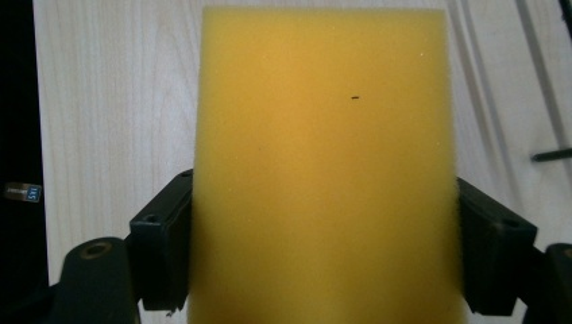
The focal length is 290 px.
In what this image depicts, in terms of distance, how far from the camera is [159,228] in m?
0.064

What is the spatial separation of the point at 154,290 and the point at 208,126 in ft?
0.131

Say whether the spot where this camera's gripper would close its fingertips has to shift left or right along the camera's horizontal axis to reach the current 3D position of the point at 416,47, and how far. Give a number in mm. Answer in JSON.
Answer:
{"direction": "right", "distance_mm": 21}

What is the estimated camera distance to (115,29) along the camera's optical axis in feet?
0.516

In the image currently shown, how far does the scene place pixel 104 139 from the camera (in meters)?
0.149

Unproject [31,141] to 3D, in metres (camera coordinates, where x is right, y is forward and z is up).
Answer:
(-0.217, 0.248, 0.019)

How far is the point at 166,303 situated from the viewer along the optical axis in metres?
0.066

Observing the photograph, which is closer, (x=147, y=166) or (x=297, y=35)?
(x=297, y=35)

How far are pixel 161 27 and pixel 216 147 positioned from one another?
12.0 centimetres

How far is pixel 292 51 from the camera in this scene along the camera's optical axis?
0.232 feet

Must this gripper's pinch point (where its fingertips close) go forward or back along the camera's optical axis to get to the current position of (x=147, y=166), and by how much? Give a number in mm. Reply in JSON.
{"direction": "forward", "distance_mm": 35}

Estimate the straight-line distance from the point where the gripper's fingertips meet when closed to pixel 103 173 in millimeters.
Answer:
106

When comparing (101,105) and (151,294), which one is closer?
(151,294)

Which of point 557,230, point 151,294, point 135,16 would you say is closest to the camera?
point 151,294

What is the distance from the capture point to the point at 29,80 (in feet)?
0.832

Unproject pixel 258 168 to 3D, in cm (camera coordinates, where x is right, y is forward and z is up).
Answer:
(-0.6, 7.1, -0.1)

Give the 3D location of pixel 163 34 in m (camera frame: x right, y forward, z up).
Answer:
(-0.065, 0.156, 0.069)

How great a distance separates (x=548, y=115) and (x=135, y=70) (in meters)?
0.210

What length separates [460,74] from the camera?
0.148 meters

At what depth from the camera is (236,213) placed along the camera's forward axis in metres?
0.071

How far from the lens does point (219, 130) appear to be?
2.82 inches

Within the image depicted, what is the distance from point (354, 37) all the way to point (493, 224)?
0.053m

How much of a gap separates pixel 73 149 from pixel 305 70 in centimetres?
13.9

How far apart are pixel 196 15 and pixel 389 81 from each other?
13.0 centimetres

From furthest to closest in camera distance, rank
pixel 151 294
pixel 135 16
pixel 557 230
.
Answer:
pixel 135 16
pixel 557 230
pixel 151 294

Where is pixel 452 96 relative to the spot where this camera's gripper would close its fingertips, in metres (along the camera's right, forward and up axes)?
(0.075, 0.034, 0.042)
